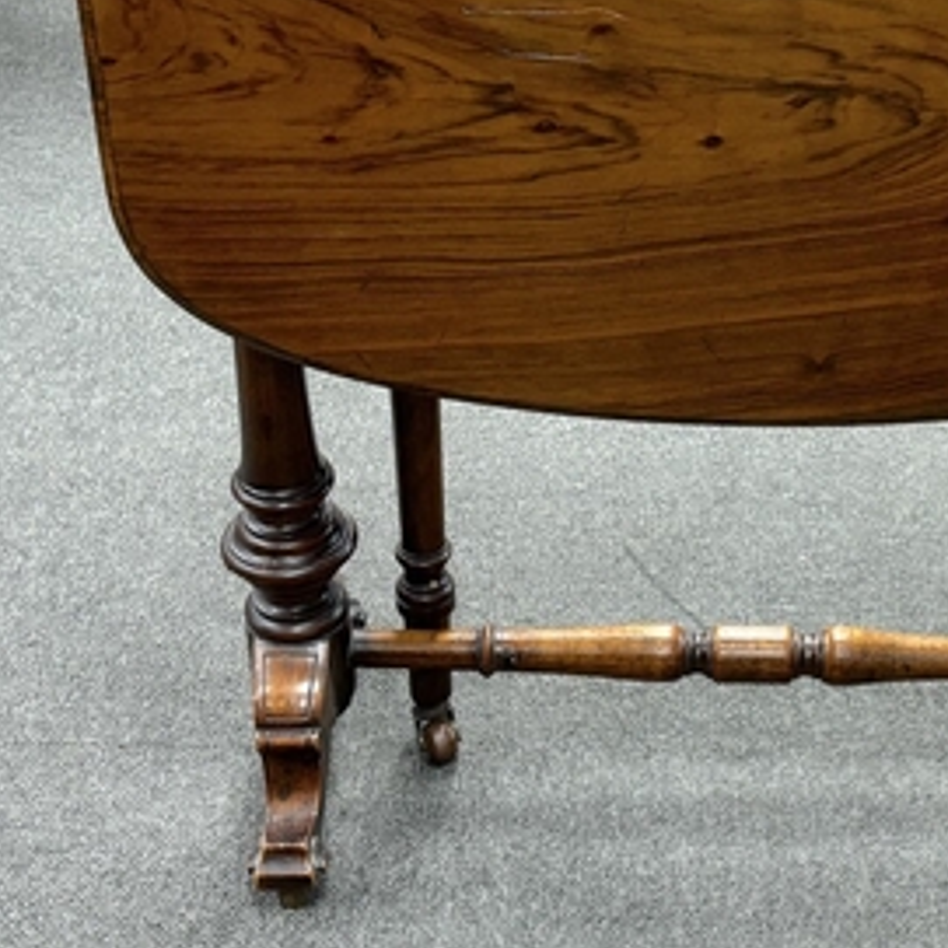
Query: Find the distance between the turned table leg seen at (288, 610) and the camera. I need it in m. Roughly is fine.
Result: 2.0
Query: What distance is the dark wooden furniture seen at (760, 124) from the camera at, in m? Roughly is fine.
Result: 1.7
Query: Less than 4m between the lens and the point at (715, 834)? (yes/no)
Result: Yes
